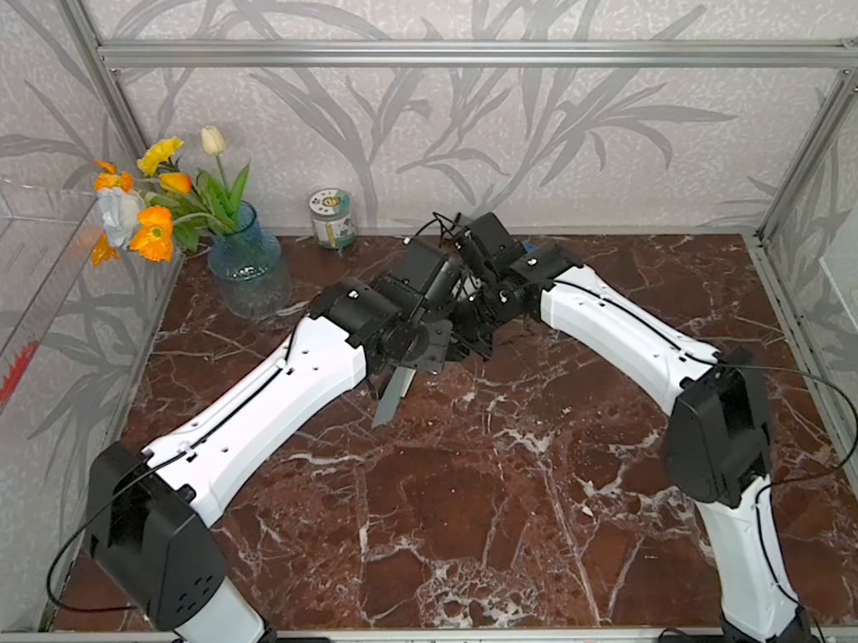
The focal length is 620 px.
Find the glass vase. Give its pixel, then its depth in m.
(247, 264), 1.021 m
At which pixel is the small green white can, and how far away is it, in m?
(335, 225), 1.169 m
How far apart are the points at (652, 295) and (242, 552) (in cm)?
80.5
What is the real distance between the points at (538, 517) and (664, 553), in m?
0.174
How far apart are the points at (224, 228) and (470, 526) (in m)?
0.584
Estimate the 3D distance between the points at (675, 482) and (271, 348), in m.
0.712
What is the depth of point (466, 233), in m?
0.732
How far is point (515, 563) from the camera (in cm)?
83.6
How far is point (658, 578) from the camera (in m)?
0.827
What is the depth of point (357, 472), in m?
0.918
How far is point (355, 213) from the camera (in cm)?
121.6
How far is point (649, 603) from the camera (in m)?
0.804
